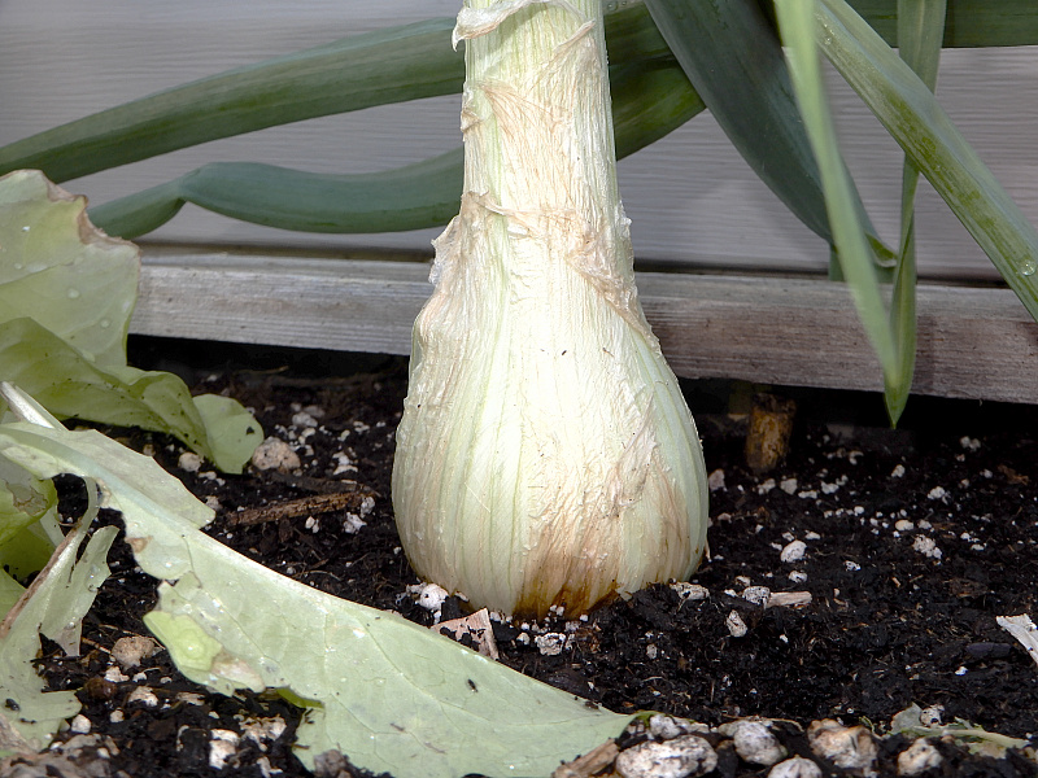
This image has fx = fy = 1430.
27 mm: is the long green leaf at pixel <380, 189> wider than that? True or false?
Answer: false
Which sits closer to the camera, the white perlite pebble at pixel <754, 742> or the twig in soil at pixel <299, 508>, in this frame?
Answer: the white perlite pebble
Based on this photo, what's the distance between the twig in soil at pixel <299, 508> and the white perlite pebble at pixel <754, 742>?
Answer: approximately 15 cm
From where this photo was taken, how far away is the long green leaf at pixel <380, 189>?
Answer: approximately 40 cm
